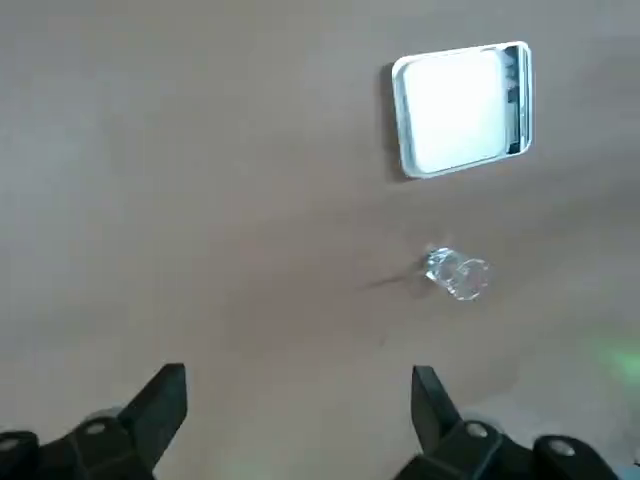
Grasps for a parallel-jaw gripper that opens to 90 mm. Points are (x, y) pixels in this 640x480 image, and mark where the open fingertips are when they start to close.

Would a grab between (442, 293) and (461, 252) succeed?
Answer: Yes

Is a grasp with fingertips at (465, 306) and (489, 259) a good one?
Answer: No

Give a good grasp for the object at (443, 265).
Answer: [[445, 296], [464, 250]]

